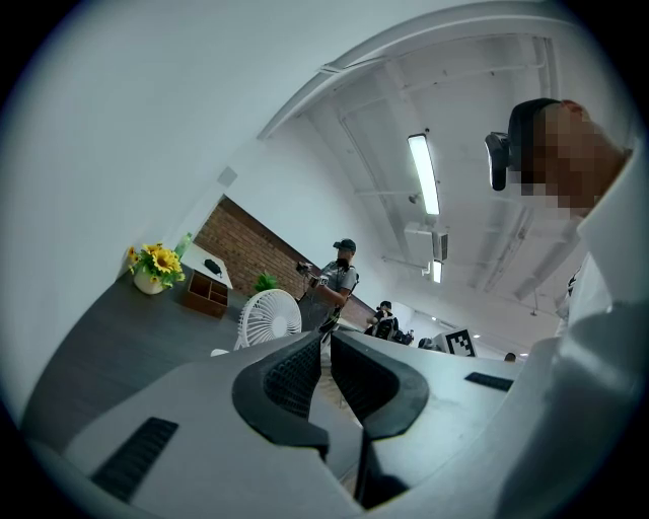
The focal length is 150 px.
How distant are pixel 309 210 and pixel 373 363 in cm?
276.0

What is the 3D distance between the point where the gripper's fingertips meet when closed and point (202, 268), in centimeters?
140.1

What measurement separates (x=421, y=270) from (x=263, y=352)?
173.07 inches

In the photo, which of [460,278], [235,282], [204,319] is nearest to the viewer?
[204,319]

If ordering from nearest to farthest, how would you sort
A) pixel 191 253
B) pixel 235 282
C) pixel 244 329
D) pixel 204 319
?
1. pixel 244 329
2. pixel 204 319
3. pixel 191 253
4. pixel 235 282

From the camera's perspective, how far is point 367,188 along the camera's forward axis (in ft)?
9.745

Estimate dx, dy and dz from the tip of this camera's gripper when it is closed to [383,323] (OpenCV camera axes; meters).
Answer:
(0.914, 1.021, 2.324)

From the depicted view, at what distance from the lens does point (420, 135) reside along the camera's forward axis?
136.2 cm

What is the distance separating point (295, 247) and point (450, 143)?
9.899 ft

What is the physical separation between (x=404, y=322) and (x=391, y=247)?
2.958m

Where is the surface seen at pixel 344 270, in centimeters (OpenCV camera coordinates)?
(15.3, 9.8, 156.1)

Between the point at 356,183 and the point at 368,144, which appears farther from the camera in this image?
the point at 356,183

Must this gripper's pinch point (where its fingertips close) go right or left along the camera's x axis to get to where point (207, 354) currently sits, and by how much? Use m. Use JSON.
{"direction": "left", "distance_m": 0.394}

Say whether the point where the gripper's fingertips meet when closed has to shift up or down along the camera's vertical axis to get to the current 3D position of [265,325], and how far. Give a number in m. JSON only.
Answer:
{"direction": "down", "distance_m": 0.076}

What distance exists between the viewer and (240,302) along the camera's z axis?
986mm

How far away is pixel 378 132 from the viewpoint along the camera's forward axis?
6.493 ft

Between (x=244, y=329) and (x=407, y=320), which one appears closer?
(x=244, y=329)

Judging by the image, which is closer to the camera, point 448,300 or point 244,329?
point 244,329

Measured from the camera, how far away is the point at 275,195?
7.181 feet

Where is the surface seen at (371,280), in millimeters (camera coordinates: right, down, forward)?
(1243, 582, 4426)

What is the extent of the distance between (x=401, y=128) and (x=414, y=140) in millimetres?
578

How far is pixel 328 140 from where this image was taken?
2.400 metres

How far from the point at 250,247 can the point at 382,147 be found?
2697mm

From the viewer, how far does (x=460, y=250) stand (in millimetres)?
3187

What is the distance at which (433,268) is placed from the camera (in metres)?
3.438

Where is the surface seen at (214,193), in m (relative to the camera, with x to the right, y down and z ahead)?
(-1.374, -0.810, 1.522)

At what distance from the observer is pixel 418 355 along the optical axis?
67 millimetres
